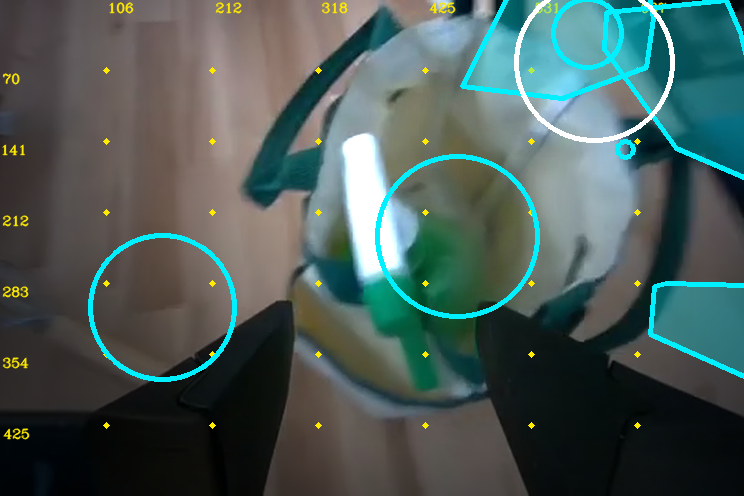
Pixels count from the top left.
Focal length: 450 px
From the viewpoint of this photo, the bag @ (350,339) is 19.8 cm away.
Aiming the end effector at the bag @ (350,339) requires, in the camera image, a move down.
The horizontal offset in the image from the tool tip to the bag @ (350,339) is 0.8 cm left.
